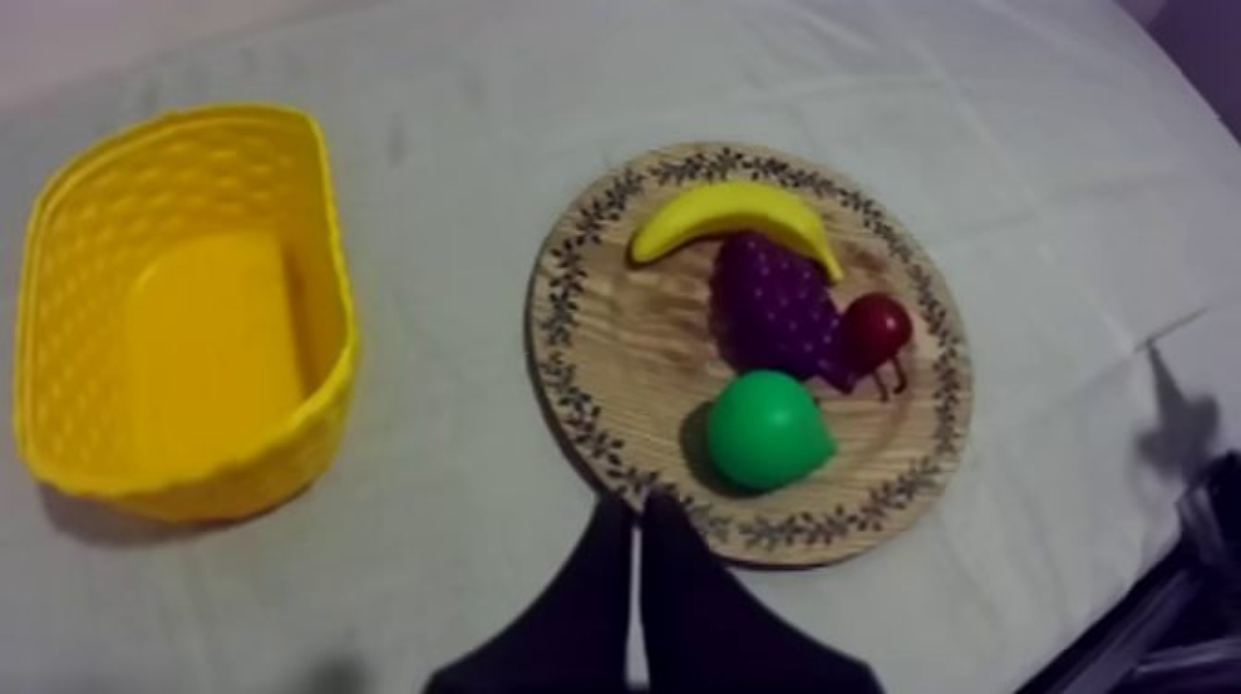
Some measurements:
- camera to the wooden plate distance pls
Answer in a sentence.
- The camera is 45.9 cm from the wooden plate.
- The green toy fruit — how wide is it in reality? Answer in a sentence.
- I'd estimate 6.7 cm.
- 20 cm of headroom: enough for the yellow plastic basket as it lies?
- Yes.
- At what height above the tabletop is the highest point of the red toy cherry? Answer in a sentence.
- Its top is 4.8 cm up.
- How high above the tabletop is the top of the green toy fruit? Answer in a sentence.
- It reaches 6.2 cm.
